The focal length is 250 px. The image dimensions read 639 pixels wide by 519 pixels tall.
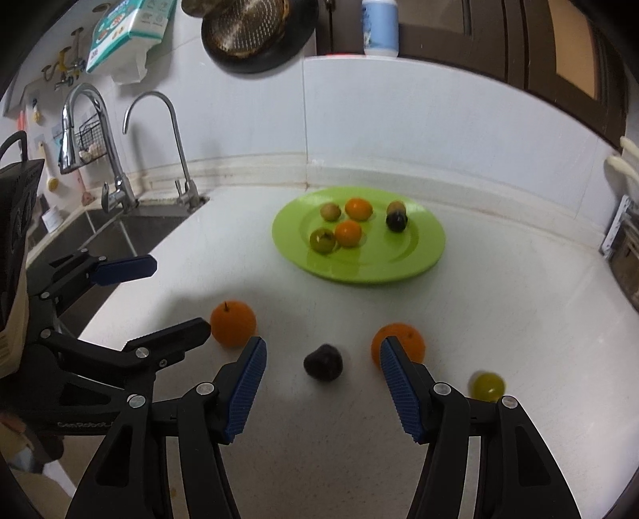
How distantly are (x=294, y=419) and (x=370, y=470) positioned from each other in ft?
0.213

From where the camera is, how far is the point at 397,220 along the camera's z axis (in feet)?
0.974

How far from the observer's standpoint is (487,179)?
13.49 inches

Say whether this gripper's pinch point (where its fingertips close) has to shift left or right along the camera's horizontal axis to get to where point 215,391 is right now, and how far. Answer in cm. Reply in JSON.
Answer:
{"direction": "left", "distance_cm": 3.8}

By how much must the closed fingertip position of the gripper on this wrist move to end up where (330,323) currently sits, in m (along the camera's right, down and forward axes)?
(0.006, 0.007, 0.085)

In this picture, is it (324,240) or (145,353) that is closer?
(145,353)

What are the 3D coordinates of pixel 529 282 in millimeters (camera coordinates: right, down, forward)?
(271, 10, 239)

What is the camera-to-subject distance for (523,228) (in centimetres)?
33.8

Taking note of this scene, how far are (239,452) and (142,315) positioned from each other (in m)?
0.187

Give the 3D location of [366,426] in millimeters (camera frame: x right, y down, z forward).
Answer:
(31, 105, 146)

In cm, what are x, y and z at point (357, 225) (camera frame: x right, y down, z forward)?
(3.9, -5.6, 27.7)

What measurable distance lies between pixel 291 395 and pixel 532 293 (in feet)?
0.984

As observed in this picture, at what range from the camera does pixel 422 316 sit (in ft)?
0.704

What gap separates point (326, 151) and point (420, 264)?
279 mm

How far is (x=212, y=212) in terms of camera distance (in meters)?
0.385

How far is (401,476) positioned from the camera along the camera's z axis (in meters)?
0.115

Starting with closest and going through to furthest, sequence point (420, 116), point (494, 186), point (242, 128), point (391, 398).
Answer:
point (391, 398) < point (420, 116) < point (494, 186) < point (242, 128)

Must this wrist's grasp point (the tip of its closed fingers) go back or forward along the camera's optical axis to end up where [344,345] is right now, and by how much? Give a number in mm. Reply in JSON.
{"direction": "forward", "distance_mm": 68}

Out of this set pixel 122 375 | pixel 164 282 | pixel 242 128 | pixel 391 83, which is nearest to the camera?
pixel 122 375

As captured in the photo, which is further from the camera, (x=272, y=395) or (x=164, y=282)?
(x=164, y=282)

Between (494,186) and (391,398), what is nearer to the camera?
(391,398)

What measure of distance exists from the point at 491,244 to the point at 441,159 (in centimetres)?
16.6

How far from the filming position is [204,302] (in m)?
0.235

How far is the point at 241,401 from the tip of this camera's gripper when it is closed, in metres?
0.060

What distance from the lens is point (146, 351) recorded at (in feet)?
0.295

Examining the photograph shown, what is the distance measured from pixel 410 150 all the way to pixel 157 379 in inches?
18.26

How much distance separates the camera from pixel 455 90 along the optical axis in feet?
0.860
